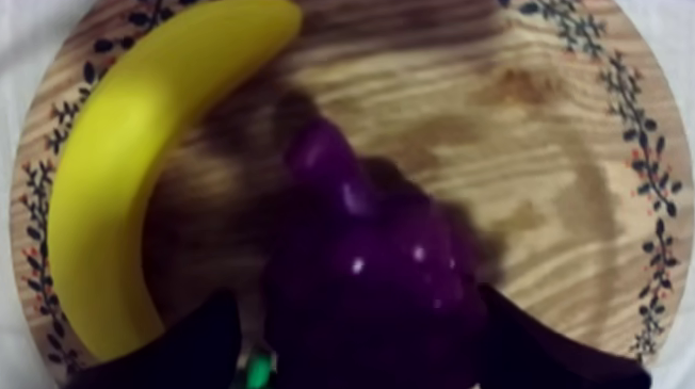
If I'm looking through this camera, how far away is the banana at (136, 184) (inches)?
4.4 inches.
Distance of the banana at (136, 184) relative to the board at (542, 132) (inches)?
5.5 inches.
Estimate the distance that separates the spot at pixel (576, 190) and the spot at pixel (349, 80). (Unit: inches)
3.9 inches.
What's the range from the camera to the board at (542, 132) (inches)?
5.6 inches.
